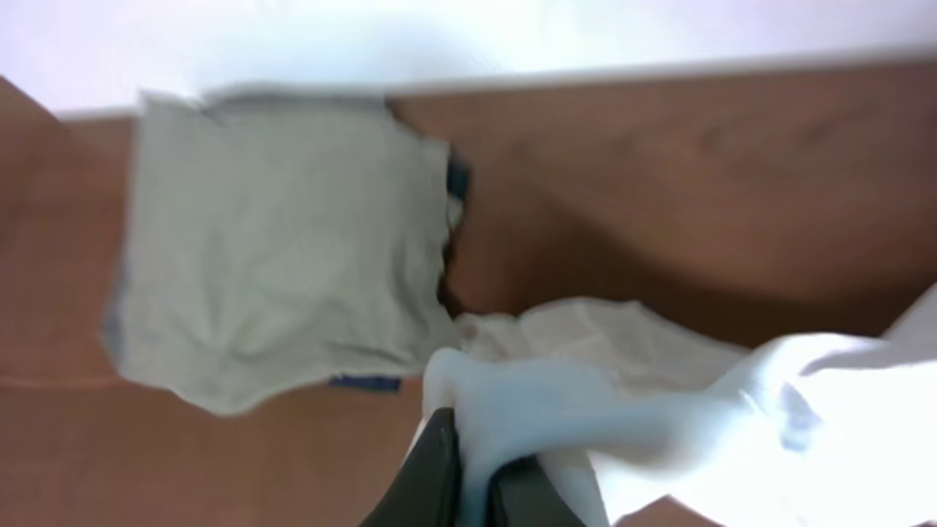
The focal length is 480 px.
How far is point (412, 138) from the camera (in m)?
0.463
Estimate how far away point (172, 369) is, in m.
0.378
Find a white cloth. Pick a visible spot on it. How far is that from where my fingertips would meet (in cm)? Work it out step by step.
Where the fingertips would meet: pixel (467, 432), depth ~ 9.5 cm
White cloth: pixel (287, 234), depth ~ 40.9 cm
Ahead = object depth - fingertip depth = 40.9 - 9.5 = 31.4 cm
Right of the fingertips ~ -15.8 cm
Down from the fingertips ~ -5.9 cm
Straight-line distance = sqrt(ahead**2 + right**2 + down**2) = sqrt(31.4**2 + (-15.8)**2 + (-5.9)**2) = 35.6 cm
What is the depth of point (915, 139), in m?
0.486
